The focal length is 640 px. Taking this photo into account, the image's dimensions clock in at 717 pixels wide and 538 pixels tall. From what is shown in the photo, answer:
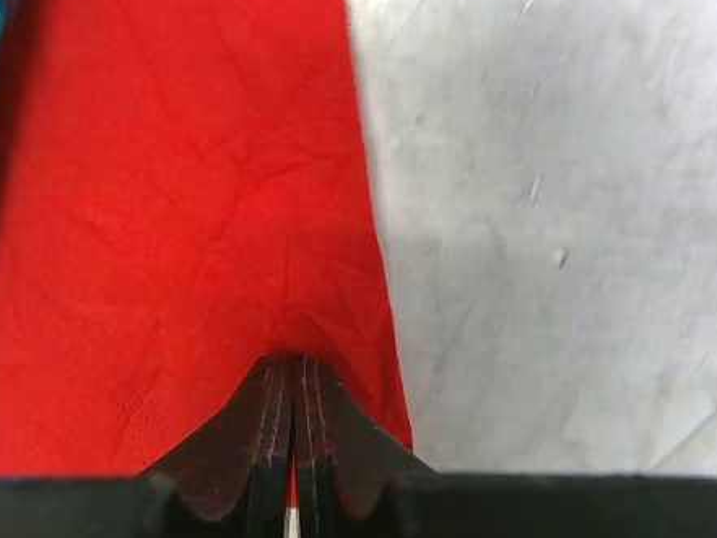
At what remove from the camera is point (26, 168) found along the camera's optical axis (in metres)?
0.134

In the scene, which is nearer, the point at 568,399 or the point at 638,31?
the point at 638,31

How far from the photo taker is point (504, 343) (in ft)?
0.487

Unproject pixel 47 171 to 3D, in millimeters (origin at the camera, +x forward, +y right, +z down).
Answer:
(135, -68, -21)

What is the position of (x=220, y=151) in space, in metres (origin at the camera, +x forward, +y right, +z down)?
(0.133, -0.029, -0.025)

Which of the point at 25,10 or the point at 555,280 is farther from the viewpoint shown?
the point at 555,280

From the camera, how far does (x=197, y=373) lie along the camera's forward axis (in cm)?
15.0

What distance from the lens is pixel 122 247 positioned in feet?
0.461

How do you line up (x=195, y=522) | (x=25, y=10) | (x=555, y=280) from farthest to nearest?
(x=555, y=280) → (x=25, y=10) → (x=195, y=522)

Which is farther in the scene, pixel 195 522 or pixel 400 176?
pixel 400 176

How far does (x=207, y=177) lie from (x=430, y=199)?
0.156ft

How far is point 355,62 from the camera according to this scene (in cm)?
12.9

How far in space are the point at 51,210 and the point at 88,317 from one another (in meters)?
0.027

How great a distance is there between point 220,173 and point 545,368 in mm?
85

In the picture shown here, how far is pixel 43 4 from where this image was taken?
12.3cm

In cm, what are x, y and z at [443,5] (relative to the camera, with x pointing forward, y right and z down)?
(12.6, 1.6, -5.1)

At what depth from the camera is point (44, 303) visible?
0.477 feet

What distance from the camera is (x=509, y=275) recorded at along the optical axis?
143 millimetres

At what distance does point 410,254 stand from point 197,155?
0.166 feet

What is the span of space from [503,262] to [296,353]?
0.050 metres

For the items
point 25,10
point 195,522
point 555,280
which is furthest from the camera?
point 555,280

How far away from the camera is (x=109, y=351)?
14.9 cm

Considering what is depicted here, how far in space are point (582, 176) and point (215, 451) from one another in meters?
0.093
